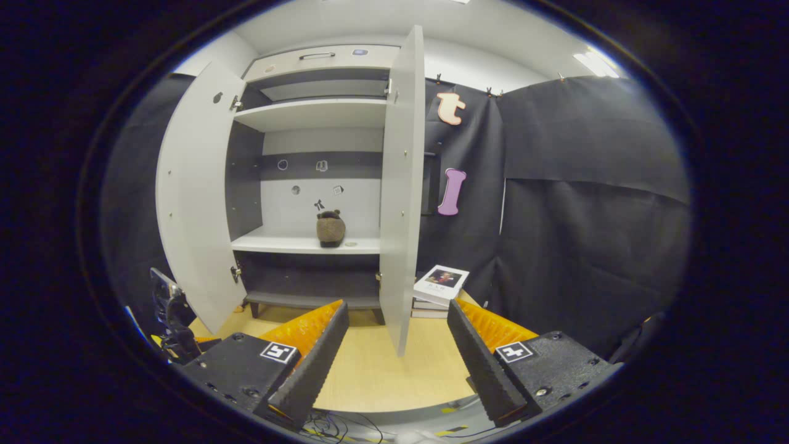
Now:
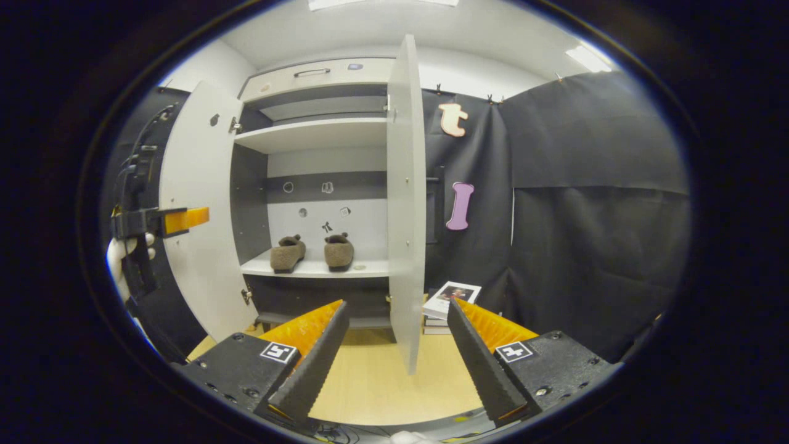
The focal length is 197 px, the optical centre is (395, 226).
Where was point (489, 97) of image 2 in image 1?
[488, 90]
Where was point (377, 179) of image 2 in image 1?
[372, 160]
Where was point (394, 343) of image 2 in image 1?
[382, 325]
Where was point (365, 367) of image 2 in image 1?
[353, 347]
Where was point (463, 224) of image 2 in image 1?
[454, 210]
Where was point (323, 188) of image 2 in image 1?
[318, 166]
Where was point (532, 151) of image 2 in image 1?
[527, 144]
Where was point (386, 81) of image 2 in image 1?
[389, 67]
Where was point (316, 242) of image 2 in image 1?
[308, 218]
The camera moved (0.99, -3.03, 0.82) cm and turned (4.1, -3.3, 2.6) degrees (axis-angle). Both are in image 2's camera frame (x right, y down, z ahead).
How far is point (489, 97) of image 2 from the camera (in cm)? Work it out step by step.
Match in image 1: (488, 90)
Lens distortion: too large to triangulate
Depth ≈ 99.8 cm
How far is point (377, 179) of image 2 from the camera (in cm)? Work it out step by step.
Match in image 1: (372, 160)
Lens distortion: too large to triangulate
Depth ≈ 74.0 cm
